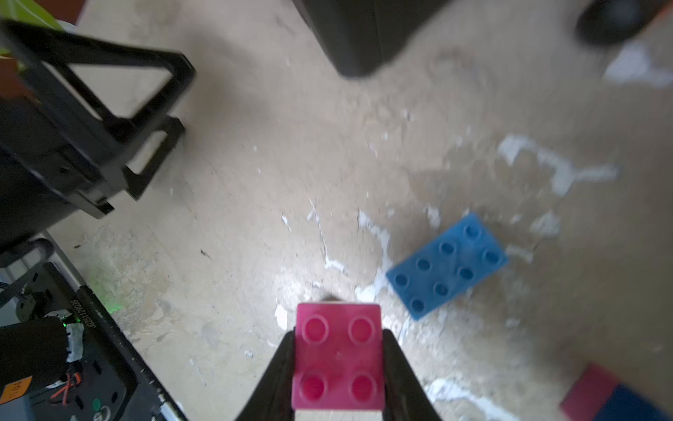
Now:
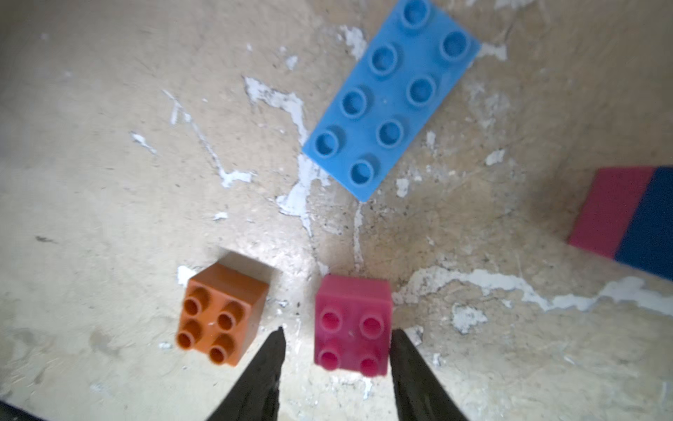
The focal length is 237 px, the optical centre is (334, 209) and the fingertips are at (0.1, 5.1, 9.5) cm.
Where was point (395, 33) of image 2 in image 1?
[458, 236]
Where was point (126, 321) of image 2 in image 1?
[230, 326]
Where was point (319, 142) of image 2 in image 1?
[397, 278]
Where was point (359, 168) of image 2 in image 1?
[418, 302]
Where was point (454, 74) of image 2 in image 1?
[488, 272]
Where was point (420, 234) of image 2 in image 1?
[447, 353]
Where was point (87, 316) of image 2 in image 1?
[208, 311]
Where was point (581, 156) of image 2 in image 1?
[579, 347]
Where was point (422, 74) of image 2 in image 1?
[468, 266]
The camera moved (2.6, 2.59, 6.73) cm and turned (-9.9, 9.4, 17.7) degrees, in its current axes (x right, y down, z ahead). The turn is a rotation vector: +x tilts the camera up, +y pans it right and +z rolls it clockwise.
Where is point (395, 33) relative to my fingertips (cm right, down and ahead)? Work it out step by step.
Match in image 1: (458, 236)
Lens distortion: small, but non-square pixels can throw off triangulation
Estimated depth ≈ 8.3 cm
Right of the camera ≈ 2.1 cm
Down from the camera ≈ -5.7 cm
From the fingertips = (right, down, depth) − fingertips = (2.1, -5.7, 8.3) − (0.1, 5.1, 9.5) = (2.0, -10.8, -1.2) cm
Would closing now pinch that exact spot? no
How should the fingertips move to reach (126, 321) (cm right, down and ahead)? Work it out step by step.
Match in image 1: (230, 326)
Lens distortion: small
With the camera's turn undone = (230, 326) rotated by (9.9, -9.4, -17.7) degrees = (227, 317)
Parallax in x = 227 − 126 = 101 px
Pixels from centre = 227 − 334 = -107 px
Depth = (focal length × move right − pixels from centre × move ahead) / parallax = (237 × 2.6 − (-107) × 6.73) / 101 = (616.2 − (-720.11)) / 101 = 1336.31 / 101 = 13.2 cm
Right of the camera ≈ -11.6 cm
Down from the camera ≈ 5.9 cm
From the fingertips = (right, down, depth) − fingertips = (-11.6, 5.9, 13.2) − (0.1, 5.1, 9.5) = (-11.7, 0.8, 3.7) cm
Would closing now pinch that exact spot? no
